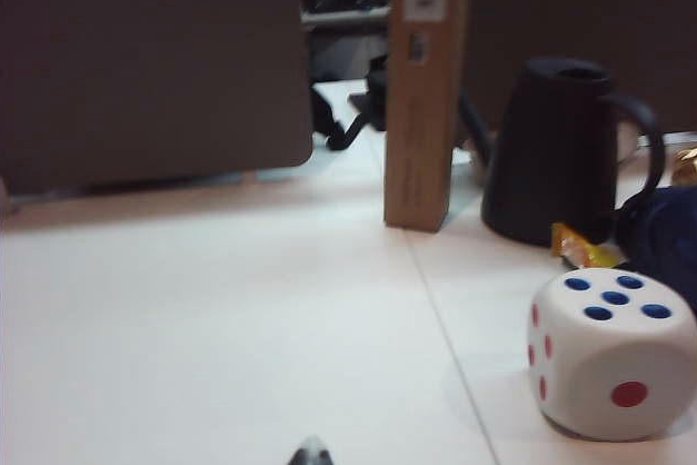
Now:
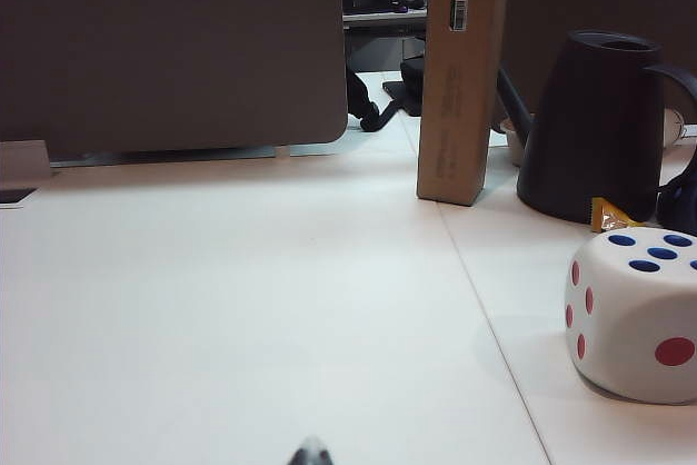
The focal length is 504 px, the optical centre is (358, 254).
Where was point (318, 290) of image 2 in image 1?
[288, 332]
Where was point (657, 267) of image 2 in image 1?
[610, 314]
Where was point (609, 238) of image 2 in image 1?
[566, 282]
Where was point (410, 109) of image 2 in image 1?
[376, 124]
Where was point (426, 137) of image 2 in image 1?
[391, 165]
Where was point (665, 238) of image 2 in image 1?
[618, 280]
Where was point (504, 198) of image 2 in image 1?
[468, 222]
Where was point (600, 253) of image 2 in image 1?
[557, 298]
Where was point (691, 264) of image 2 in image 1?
[642, 309]
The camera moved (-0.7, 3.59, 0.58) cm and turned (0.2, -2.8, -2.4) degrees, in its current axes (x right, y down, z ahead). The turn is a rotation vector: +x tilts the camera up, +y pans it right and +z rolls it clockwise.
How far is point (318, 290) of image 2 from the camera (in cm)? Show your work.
Same point in image 1: (288, 332)
Lens distortion: small
Corrected for the turn = (288, 332) rotated by (-0.2, 2.8, 2.4) degrees = (310, 331)
Shift in y = 331 − 290 = 41 px
Pixels from centre = 331 − 254 = 77 px
Depth = (focal length × move down − pixels from centre × move ahead) ÷ shift = (504 × 3.59 − 77 × 0.58) ÷ 41 = (1809.36 − 44.66) ÷ 41 = 1764.7 ÷ 41 = 43.0 cm
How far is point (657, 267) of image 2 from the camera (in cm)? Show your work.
Same point in image 1: (610, 314)
Lens distortion: small
Corrected for the turn = (610, 314) rotated by (-0.2, 2.8, 2.4) degrees = (639, 329)
Shift in y = 329 − 267 = 62 px
Pixels from centre = 329 − 254 = 75 px
Depth = (focal length × move down − pixels from centre × move ahead) ÷ shift = (504 × 3.59 − 75 × 0.58) ÷ 62 = (1809.36 − 43.5) ÷ 62 = 1765.86 ÷ 62 = 28.5 cm
